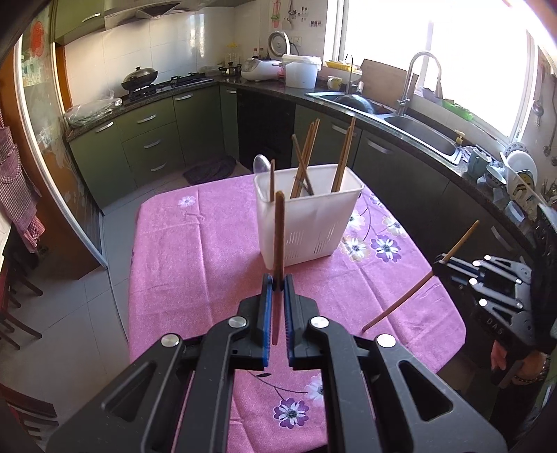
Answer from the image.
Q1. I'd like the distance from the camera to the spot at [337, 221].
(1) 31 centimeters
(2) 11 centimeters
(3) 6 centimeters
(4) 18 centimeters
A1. (1)

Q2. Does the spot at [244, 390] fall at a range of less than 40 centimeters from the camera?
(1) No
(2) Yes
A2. (2)

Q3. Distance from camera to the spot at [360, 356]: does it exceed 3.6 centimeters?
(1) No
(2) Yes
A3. (2)

